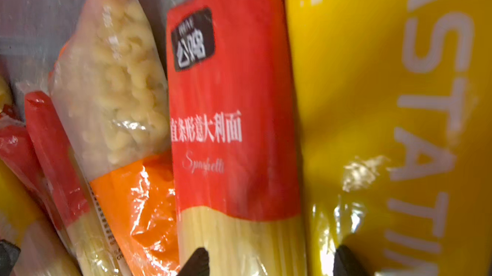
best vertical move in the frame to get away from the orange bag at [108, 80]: down
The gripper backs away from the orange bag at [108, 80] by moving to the right.
